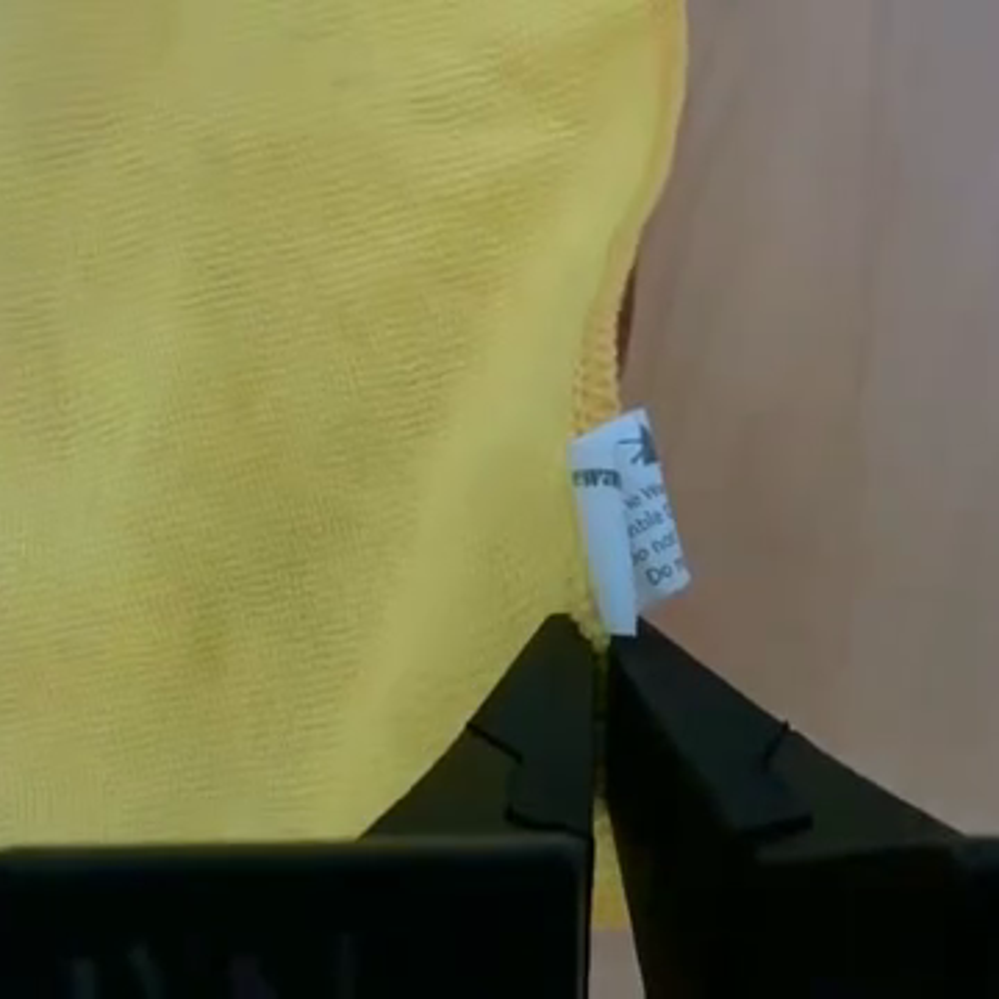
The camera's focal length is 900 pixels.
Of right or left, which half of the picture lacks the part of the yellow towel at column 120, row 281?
right
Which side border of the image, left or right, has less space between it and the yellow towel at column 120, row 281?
left
